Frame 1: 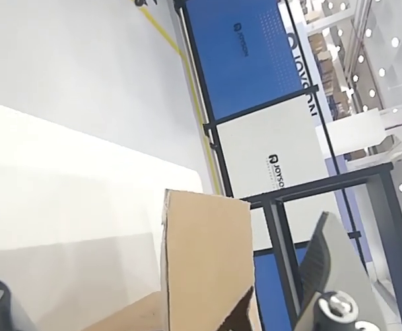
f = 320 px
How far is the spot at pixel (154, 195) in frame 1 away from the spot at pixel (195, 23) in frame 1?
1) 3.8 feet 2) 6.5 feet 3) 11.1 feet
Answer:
3
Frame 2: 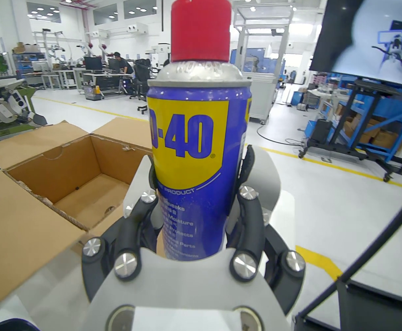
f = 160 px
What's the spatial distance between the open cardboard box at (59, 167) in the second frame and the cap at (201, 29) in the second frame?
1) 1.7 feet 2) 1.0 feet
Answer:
1
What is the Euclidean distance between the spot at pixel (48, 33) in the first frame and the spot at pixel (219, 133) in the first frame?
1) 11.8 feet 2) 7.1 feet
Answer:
2
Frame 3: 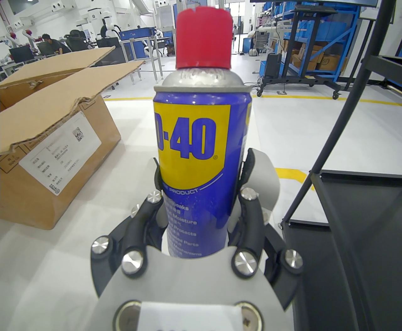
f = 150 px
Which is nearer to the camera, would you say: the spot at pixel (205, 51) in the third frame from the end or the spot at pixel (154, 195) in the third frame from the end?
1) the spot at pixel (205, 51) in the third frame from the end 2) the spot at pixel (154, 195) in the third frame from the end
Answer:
2
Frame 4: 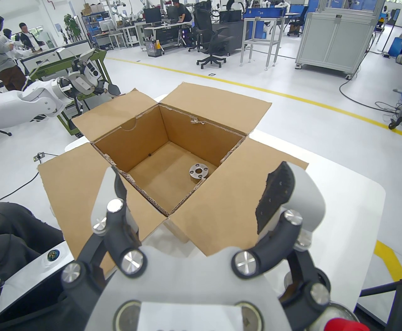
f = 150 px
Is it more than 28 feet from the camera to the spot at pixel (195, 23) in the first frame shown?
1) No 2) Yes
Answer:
1
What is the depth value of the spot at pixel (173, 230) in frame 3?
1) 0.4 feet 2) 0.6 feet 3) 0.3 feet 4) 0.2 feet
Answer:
1
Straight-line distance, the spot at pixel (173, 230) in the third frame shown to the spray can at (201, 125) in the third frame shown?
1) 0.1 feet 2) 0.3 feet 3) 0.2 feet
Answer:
2
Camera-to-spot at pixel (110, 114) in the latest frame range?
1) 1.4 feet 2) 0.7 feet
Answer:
1
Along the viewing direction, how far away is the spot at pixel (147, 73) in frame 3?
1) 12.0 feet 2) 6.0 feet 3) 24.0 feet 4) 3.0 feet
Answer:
1
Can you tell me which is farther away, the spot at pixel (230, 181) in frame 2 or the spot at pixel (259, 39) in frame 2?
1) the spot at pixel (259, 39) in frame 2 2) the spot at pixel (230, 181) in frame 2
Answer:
1
